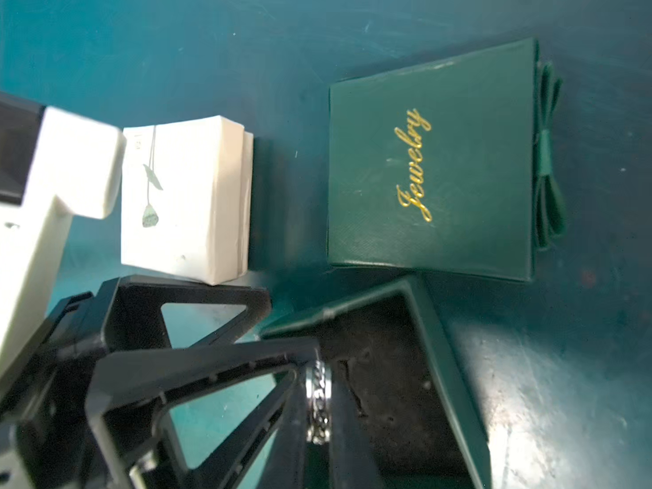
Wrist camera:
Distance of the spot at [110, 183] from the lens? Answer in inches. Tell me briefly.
The distance from the camera to the spot at [110, 183] is 4.1 in.
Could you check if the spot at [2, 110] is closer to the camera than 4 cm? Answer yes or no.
no
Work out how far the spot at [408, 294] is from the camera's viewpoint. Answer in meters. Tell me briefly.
The camera sees the spot at [408, 294] at a depth of 0.129 m.
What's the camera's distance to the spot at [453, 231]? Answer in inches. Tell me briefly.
The camera is separated from the spot at [453, 231] by 4.9 in.
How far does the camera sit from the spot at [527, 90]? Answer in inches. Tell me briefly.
The spot at [527, 90] has a depth from the camera of 4.3 in.
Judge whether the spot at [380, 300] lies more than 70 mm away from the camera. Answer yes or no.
yes
